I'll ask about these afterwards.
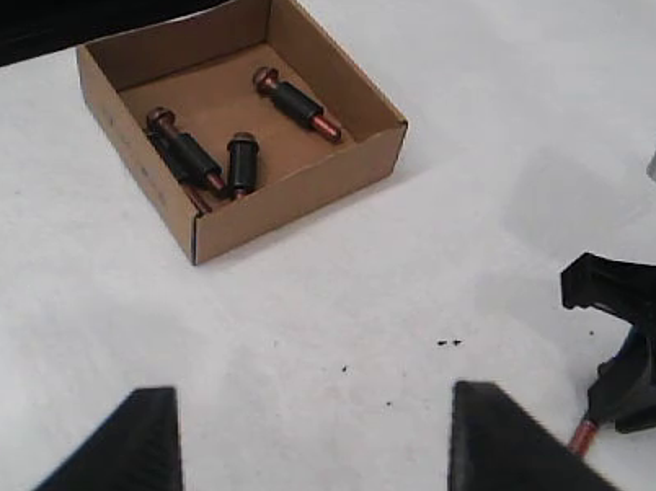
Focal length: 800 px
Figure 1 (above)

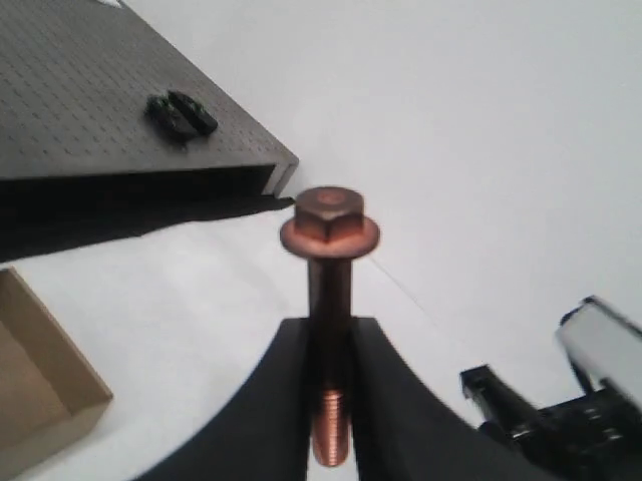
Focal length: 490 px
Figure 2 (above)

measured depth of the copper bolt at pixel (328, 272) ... 96 millimetres
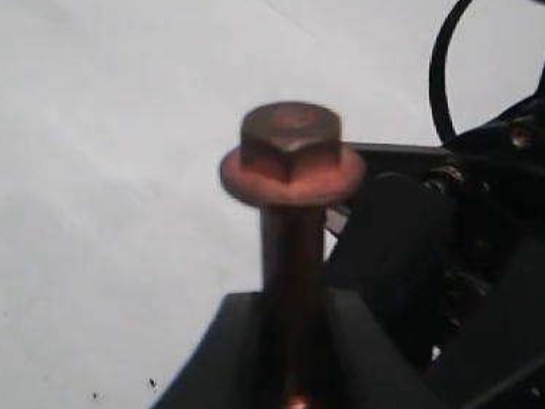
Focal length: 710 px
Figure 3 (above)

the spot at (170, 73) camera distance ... 562 millimetres
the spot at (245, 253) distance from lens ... 456 millimetres
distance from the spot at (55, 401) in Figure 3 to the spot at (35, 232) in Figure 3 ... 99 millimetres
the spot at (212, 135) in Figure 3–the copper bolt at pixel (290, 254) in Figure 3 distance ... 438 millimetres
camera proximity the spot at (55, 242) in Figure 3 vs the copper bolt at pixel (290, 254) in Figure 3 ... The copper bolt at pixel (290, 254) in Figure 3
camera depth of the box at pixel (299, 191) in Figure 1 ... 467 millimetres
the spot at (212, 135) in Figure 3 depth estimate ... 530 millimetres
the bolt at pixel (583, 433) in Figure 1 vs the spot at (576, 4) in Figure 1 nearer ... The bolt at pixel (583, 433) in Figure 1
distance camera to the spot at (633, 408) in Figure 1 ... 404 millimetres
